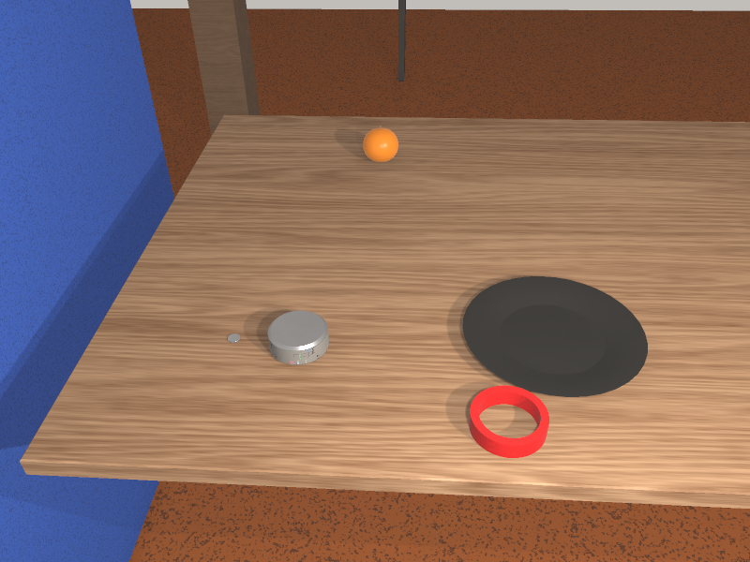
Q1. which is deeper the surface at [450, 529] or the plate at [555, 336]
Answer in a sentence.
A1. For the surface at [450, 529] versus the plate at [555, 336], the deeper object is the surface at [450, 529].

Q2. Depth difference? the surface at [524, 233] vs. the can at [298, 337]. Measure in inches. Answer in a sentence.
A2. Compared with the can at [298, 337], the surface at [524, 233] is farther from the lens by 10.3 inches.

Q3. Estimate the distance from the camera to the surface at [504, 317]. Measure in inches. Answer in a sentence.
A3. Seen from the camera, the surface at [504, 317] lies at a depth of 39.8 inches.

